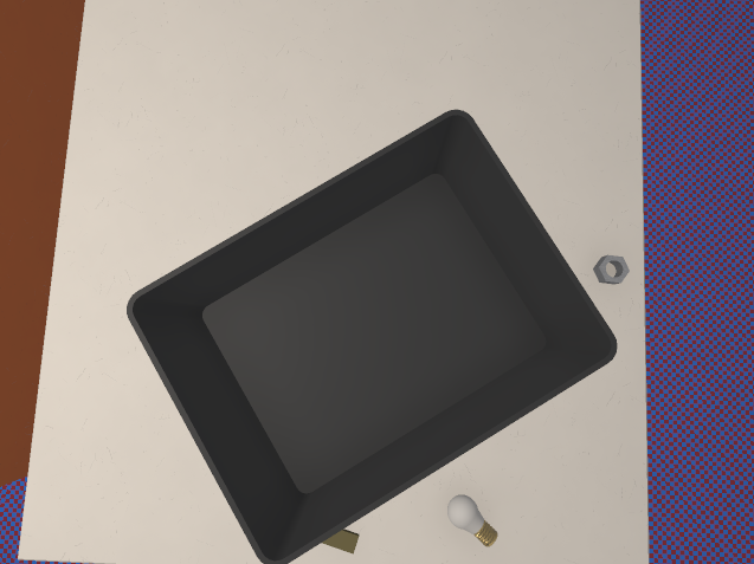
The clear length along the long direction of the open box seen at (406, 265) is 0.28 metres.
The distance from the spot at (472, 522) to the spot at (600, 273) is 0.26 metres.
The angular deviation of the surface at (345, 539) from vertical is 89°.
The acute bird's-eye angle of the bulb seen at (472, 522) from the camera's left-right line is 43°.
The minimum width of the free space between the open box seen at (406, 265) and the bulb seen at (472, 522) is 0.07 metres.
